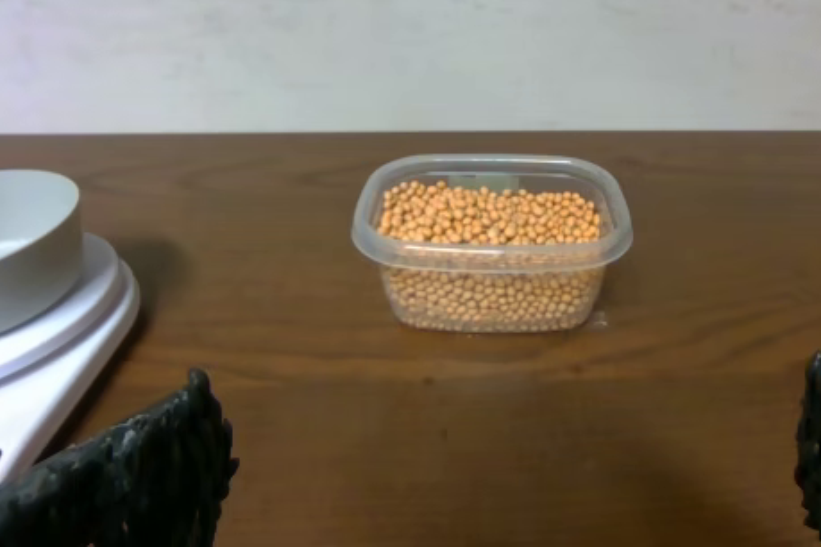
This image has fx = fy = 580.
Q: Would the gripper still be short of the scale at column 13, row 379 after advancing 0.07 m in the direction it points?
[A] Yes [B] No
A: A
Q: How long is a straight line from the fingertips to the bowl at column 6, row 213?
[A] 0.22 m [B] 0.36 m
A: B
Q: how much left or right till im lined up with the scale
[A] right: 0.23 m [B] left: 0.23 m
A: B
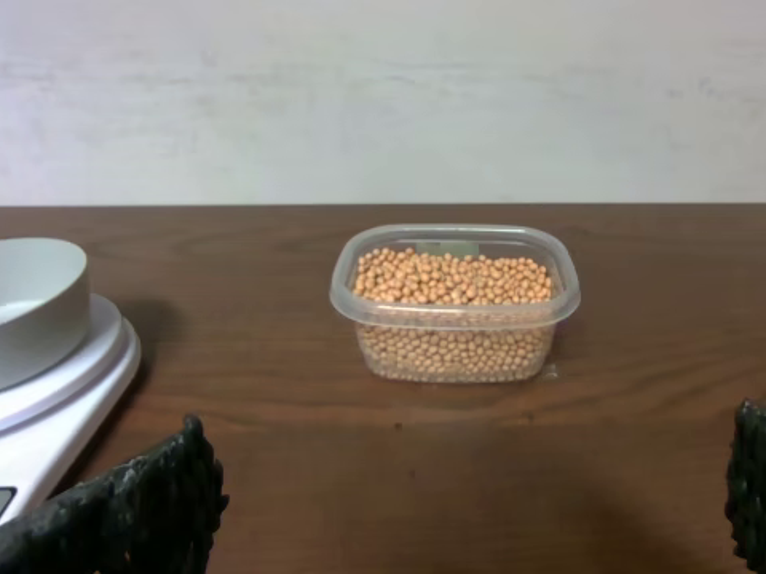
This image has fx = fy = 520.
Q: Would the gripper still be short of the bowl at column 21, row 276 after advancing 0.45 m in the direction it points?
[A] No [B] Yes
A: A
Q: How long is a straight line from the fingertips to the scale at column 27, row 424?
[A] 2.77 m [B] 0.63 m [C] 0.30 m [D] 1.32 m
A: C
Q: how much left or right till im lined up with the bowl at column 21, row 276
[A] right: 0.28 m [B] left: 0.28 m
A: B
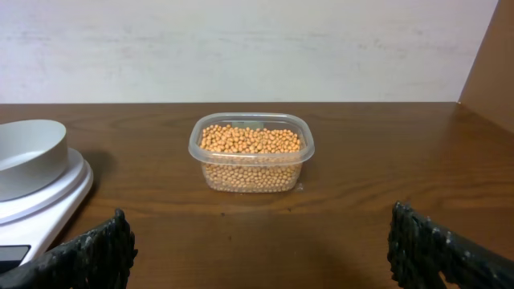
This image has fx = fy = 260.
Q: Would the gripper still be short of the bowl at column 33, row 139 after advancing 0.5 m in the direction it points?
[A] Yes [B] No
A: B
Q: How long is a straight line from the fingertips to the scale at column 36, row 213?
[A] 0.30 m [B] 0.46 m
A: A
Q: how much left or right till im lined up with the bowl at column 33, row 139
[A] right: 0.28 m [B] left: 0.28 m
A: B
